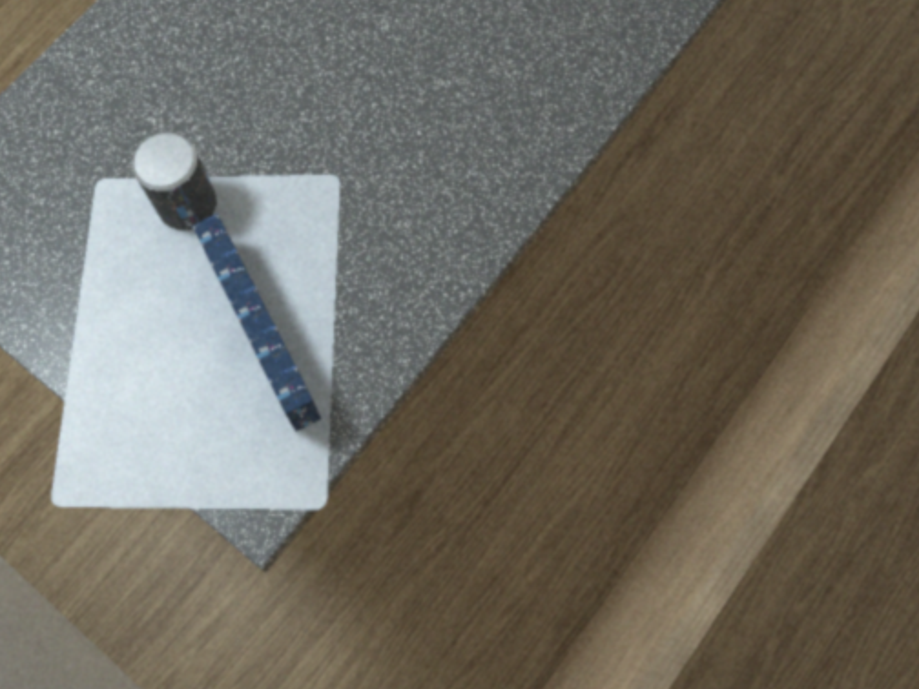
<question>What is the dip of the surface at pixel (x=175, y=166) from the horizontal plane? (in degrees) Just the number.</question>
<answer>1</answer>
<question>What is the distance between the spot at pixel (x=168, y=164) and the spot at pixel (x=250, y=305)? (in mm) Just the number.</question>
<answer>185</answer>
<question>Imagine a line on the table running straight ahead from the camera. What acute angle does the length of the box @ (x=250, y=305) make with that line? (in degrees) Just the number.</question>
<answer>29</answer>
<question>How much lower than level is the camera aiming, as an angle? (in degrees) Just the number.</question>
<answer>70</answer>
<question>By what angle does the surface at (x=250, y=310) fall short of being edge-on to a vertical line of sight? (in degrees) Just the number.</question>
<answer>90</answer>
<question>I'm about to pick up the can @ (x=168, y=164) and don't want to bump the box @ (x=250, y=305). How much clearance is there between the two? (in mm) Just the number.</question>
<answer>34</answer>
